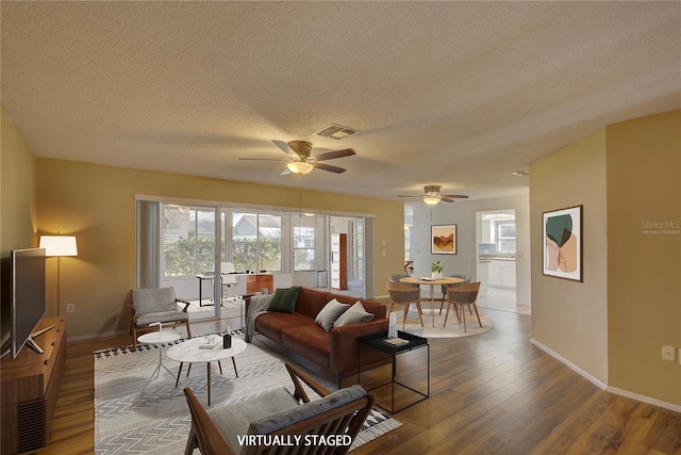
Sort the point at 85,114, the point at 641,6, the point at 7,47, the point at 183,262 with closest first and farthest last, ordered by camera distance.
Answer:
the point at 641,6, the point at 7,47, the point at 85,114, the point at 183,262

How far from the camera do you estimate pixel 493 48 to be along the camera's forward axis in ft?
6.61

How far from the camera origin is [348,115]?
10.2 ft

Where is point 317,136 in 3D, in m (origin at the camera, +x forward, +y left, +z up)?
(3.71, 0.25, 0.99)

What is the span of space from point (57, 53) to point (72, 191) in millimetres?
3471

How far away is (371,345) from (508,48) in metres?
2.59

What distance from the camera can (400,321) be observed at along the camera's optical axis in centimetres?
615

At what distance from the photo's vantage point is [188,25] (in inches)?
71.7

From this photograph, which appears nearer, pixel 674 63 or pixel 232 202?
pixel 674 63

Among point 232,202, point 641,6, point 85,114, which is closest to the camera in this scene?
point 641,6

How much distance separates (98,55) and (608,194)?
4346mm

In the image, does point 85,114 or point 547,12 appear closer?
point 547,12

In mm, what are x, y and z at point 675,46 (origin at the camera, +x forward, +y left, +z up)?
(2021, -2000, 1081)

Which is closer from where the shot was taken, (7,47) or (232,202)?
(7,47)

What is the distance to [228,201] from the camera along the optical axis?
6234 mm

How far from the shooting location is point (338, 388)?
3275 millimetres

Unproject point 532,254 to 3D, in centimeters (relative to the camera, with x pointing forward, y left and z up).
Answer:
(496, -282, -39)

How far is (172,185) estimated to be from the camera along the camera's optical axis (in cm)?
564

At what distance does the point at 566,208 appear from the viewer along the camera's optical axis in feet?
13.2

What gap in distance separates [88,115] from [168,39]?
176cm

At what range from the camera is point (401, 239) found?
9.28 metres

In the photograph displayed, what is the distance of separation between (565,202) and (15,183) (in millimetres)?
5969

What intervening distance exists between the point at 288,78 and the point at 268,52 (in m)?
0.33
